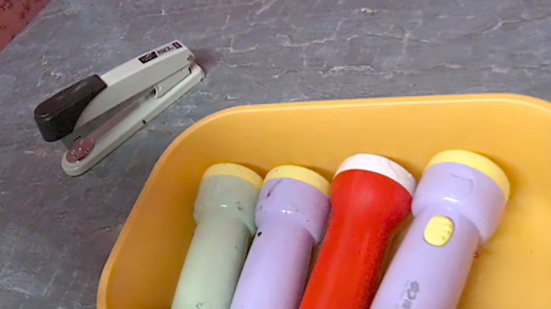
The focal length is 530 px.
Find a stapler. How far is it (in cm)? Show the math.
Pixel: (105, 108)
Endpoints: (59, 139), (192, 54)
Size in the image = sqrt((192 - 59)**2 + (139 - 54)**2) = 158 px
Real size ~ 13.8 cm
Depth = focal length * real size / size in the image = 530 * 13.8 / 158 = 46.3 cm
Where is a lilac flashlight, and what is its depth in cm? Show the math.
Pixel: (292, 209)
Endpoints: (245, 262), (306, 278)
Size in the image = sqrt((306 - 245)**2 + (278 - 262)**2) = 63 px
Real size ~ 3.5 cm
Depth = focal length * real size / size in the image = 530 * 3.5 / 63 = 29.4 cm
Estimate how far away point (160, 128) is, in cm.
47.3
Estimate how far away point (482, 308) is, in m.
0.275
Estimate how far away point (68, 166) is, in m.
0.475
